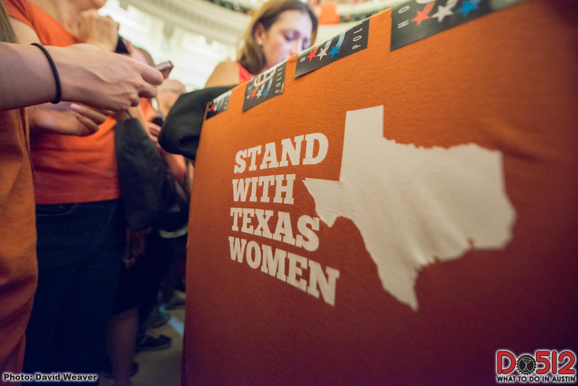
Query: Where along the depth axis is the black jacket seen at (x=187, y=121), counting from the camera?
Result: 51.6 cm
